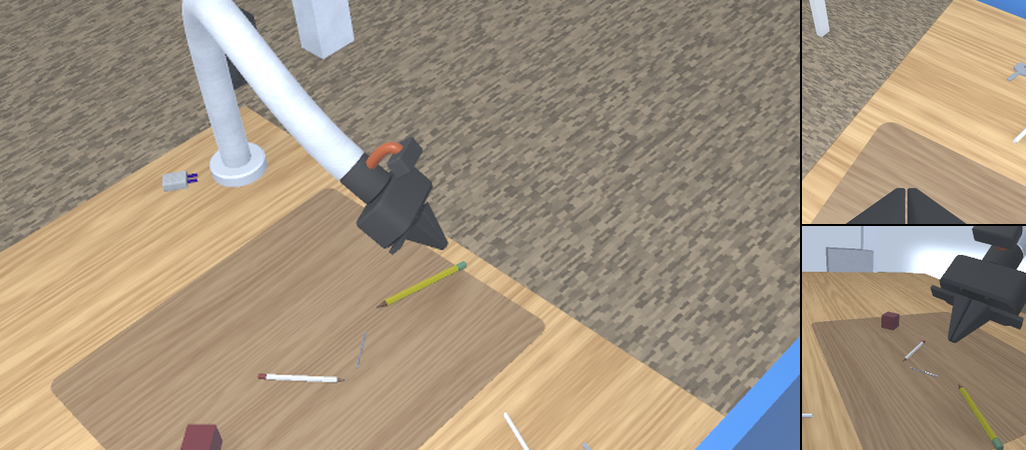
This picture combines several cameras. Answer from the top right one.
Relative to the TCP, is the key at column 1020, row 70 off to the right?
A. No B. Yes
B
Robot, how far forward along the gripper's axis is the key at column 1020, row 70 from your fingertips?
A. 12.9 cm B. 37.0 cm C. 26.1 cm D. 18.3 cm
C
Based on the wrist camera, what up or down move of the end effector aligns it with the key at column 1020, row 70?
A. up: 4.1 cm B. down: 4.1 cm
A
